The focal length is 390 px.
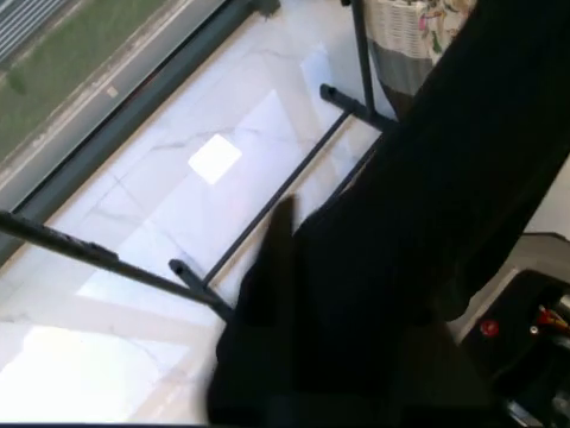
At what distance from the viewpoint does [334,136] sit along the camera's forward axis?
4.156 ft

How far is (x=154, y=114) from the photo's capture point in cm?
149.7

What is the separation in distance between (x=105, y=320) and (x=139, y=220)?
0.34 metres

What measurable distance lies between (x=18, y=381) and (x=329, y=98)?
1.33 meters

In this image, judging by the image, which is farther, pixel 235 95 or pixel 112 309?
pixel 235 95

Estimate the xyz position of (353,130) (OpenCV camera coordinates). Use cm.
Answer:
(22.0, -27.0, 126.0)

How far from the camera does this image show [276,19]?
154.5 cm

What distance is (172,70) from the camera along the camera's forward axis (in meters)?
1.49

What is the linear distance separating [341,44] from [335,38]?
41mm

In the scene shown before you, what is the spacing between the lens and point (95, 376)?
44.64 inches

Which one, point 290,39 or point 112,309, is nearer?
point 112,309

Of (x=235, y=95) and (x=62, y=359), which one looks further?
(x=235, y=95)

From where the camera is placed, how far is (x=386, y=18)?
832mm

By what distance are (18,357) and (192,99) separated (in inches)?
41.37

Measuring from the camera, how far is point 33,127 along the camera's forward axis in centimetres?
128.8

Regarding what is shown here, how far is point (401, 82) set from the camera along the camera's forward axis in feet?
3.21

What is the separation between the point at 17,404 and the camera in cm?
115.8

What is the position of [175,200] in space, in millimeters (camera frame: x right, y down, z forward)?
(-376, -45, 1323)

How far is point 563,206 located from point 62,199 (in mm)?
1623

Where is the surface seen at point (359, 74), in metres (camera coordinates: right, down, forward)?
(0.255, -0.481, 1.341)

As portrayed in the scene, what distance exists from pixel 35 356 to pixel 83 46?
100.2cm
